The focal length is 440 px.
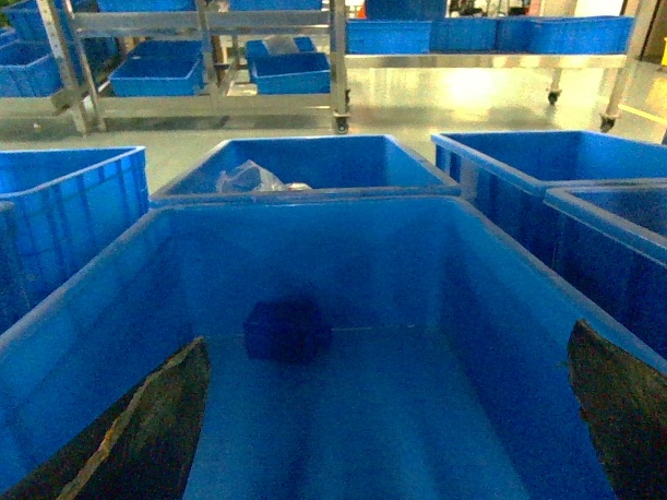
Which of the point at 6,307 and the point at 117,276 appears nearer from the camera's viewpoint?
the point at 117,276

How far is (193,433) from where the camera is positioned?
3.67 inches

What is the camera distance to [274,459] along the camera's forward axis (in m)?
0.359

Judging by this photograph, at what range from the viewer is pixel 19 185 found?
91.2 cm

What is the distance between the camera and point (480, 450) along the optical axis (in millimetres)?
351

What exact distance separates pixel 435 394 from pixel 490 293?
119 millimetres

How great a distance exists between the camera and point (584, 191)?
18.36 inches

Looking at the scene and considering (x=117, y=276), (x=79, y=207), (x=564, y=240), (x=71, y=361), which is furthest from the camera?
(x=79, y=207)

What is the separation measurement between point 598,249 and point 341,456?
11.60 inches

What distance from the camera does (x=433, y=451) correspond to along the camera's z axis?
355mm

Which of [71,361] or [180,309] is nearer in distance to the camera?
[71,361]

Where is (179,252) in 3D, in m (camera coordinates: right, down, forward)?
(-0.163, 0.003, 0.471)

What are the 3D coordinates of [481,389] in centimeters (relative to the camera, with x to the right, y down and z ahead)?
(13.4, 12.6, 39.0)

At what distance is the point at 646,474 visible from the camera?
2.92 inches

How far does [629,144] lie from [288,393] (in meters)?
0.771

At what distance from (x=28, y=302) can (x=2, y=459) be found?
38.6cm

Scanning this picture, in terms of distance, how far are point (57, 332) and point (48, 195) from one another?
39.6 centimetres

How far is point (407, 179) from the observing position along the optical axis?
697 mm

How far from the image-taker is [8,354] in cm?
22.1

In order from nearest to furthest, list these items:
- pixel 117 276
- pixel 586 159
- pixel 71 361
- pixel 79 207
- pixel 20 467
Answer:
pixel 20 467
pixel 71 361
pixel 117 276
pixel 79 207
pixel 586 159

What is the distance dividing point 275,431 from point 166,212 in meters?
0.242

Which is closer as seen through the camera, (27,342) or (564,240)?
(27,342)

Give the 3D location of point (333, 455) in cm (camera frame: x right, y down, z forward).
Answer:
(0.0, 17.0, 35.9)
